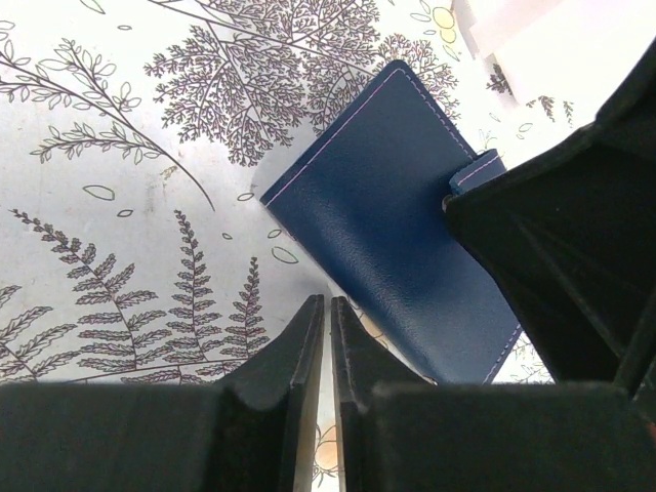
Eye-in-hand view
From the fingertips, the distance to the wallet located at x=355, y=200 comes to 3.7 cm.
